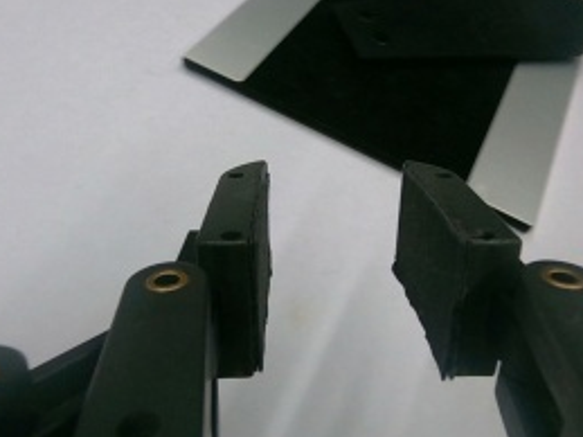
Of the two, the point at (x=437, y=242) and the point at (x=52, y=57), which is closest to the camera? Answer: The point at (x=437, y=242)
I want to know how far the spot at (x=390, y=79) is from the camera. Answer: 221 millimetres
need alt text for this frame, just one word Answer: Gripper
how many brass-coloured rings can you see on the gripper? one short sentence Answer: There are two brass-coloured rings.
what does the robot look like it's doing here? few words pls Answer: Unclear, open gripper over a white surface
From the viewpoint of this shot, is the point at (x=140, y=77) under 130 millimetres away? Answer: No
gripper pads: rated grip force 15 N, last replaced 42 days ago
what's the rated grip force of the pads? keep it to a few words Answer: 15 N
